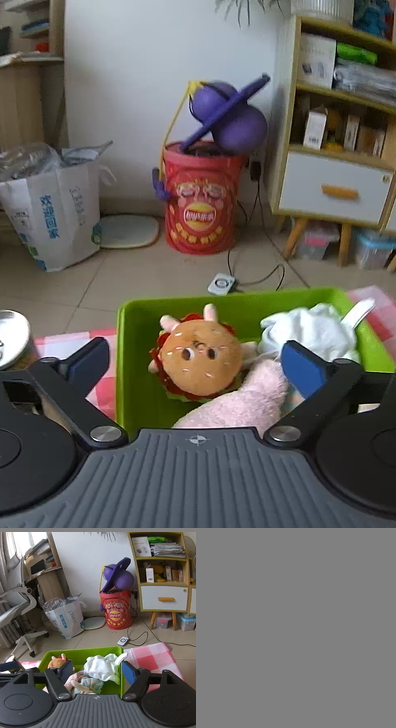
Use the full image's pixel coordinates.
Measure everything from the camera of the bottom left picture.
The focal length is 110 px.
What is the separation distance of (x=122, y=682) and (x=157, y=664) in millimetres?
148

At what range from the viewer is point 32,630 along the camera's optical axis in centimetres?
131.8

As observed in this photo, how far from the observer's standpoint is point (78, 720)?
3.6cm

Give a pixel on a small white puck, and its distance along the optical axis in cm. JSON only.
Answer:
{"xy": [123, 641], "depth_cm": 85.1}

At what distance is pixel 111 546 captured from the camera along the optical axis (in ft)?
2.590

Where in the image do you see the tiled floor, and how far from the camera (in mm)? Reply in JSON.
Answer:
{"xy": [149, 637], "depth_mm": 813}

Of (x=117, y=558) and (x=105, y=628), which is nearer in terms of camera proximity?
(x=117, y=558)

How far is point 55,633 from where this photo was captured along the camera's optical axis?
1.254m

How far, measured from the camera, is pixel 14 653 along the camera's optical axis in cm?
97.7

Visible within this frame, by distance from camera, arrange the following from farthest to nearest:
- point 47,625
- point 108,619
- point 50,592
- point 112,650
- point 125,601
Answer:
point 47,625 → point 50,592 → point 108,619 → point 125,601 → point 112,650

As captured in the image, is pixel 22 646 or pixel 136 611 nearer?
pixel 136 611

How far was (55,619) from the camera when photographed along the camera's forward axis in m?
1.001

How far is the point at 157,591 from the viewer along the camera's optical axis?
2.176ft

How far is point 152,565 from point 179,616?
47.1 cm

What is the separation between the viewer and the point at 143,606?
2.520 ft

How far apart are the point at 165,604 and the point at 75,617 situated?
784 mm

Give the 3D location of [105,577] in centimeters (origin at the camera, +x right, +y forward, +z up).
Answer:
(5.7, 83.3, 42.0)

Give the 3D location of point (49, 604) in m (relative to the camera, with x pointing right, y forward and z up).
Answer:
(-0.471, 1.000, 0.256)

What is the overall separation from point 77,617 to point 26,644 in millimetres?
791
